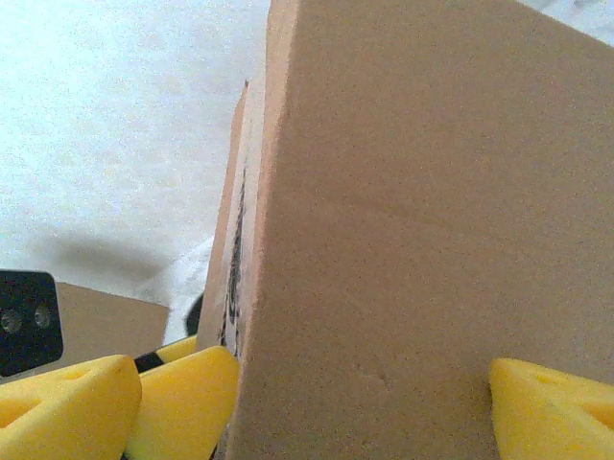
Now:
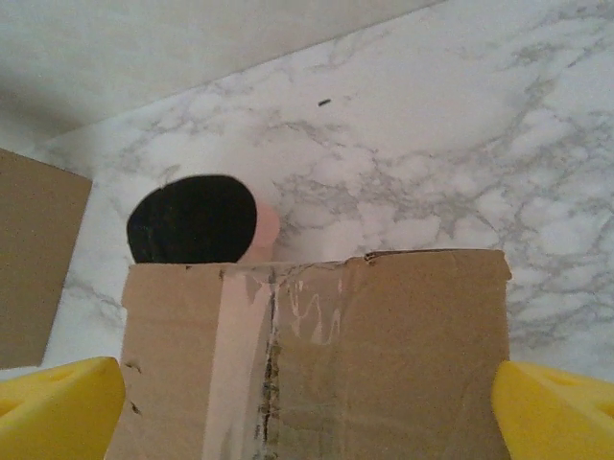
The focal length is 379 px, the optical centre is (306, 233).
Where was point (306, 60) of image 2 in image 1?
hidden
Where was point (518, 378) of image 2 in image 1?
on the gripper
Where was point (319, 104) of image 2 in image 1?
hidden
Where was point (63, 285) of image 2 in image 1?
hidden
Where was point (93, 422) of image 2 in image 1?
on the gripper
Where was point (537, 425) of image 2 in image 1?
on the gripper
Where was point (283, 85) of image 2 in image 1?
hidden
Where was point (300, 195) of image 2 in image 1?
hidden
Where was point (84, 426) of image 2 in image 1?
on the gripper
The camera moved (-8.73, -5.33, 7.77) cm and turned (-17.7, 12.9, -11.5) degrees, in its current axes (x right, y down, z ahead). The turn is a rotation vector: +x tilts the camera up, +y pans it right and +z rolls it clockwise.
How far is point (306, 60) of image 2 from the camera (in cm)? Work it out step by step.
Match in image 1: hidden, so can't triangulate
Depth by eye: about 34.9 cm
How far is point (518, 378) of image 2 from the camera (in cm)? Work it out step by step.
Match in image 1: it moves with the camera, so can't triangulate
Depth by eye: about 8.4 cm
